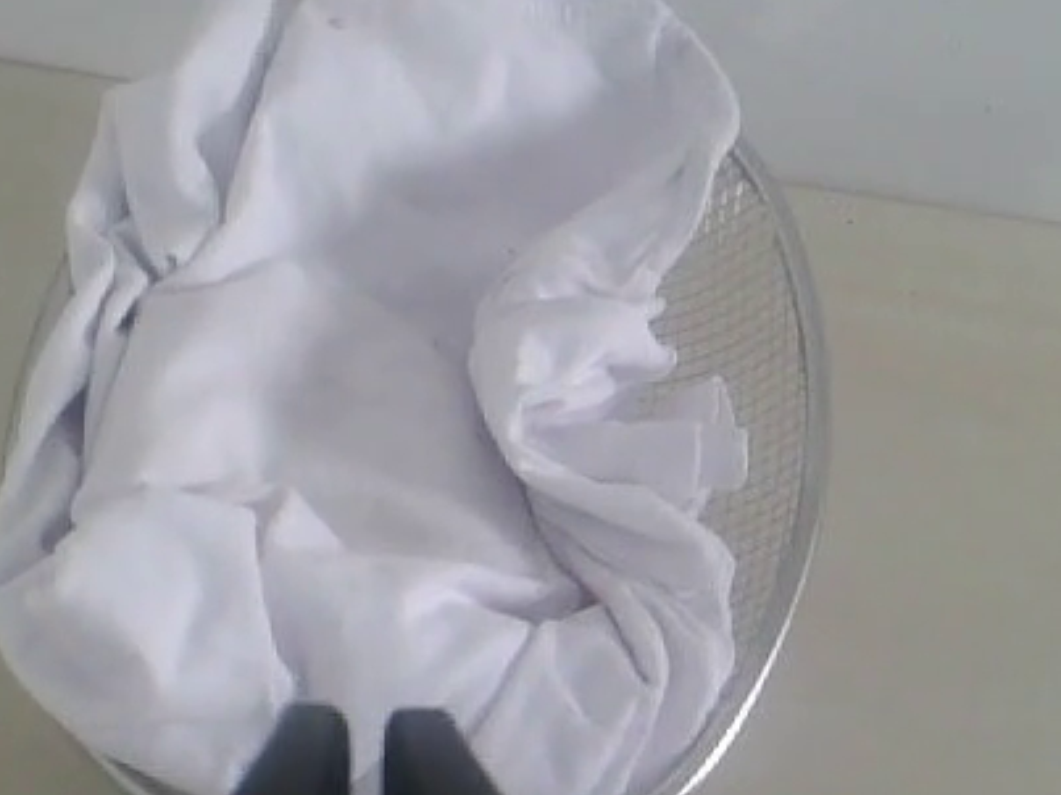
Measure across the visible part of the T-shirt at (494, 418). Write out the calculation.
Actual span ~ 21.5 cm
Endpoints: (48, 312), (817, 496)
Apparent span = sqrt((817 - 48)**2 + (496 - 312)**2) = 791 px
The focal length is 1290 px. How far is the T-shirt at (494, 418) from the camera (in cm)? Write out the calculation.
Distance = focal length * actual span / apparent span = 1290 * 21.5 / 791 = 35.1 cm
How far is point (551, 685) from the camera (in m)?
0.291
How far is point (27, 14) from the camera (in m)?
0.483
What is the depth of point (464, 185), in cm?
40.8
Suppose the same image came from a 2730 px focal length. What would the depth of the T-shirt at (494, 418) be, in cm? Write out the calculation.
Distance = focal length * actual span / apparent span = 2730 * 21.5 / 791 = 74.2 cm
